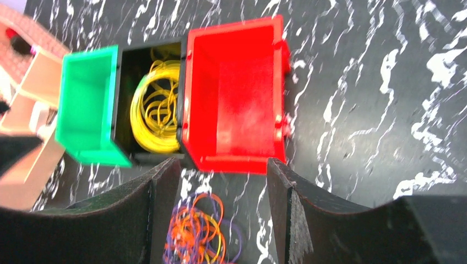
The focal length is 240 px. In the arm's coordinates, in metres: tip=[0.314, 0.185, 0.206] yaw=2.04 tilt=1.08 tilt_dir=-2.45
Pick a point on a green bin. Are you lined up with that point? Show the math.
Green bin: at (83, 133)
Going straight down, the gripper lands at: (281, 167)
Error right in the image ≈ -0.336 m
Error up in the image ≈ 0.064 m
Image right, in the arm's axes = (cos(yaw), sin(yaw)) = (cos(2.04), sin(2.04)) = (-0.452, 0.892)
Image up, in the arm's axes = (-sin(yaw), cos(yaw)) = (-0.892, -0.452)
Move = error right * image right + error up * image up = -0.336 * (-0.452, 0.892) + 0.064 * (-0.892, -0.452) = (0.095, -0.329) m
Target = tip + move = (0.314, 0.185) + (0.095, -0.329) = (0.409, -0.144) m
Length of the move = sqrt(0.095^2 + (-0.329)^2) = 0.342 m
Lined up (within 0.02 m)? 0.342 >= 0.02, so no
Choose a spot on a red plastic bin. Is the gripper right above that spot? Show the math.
Red plastic bin: at (237, 51)
Going straight down, the gripper lands at: (281, 167)
Error right in the image ≈ -0.044 m
Error up in the image ≈ 0.156 m
Image right, in the arm's axes = (cos(yaw), sin(yaw)) = (cos(2.04), sin(2.04)) = (-0.452, 0.892)
Image up, in the arm's axes = (-sin(yaw), cos(yaw)) = (-0.892, -0.452)
Move = error right * image right + error up * image up = -0.044 * (-0.452, 0.892) + 0.156 * (-0.892, -0.452) = (-0.119, -0.110) m
Target = tip + move = (0.314, 0.185) + (-0.119, -0.110) = (0.195, 0.075) m
Length of the move = sqrt((-0.119)^2 + (-0.110)^2) = 0.162 m
Lined up (within 0.02 m)? 0.162 >= 0.02, so no
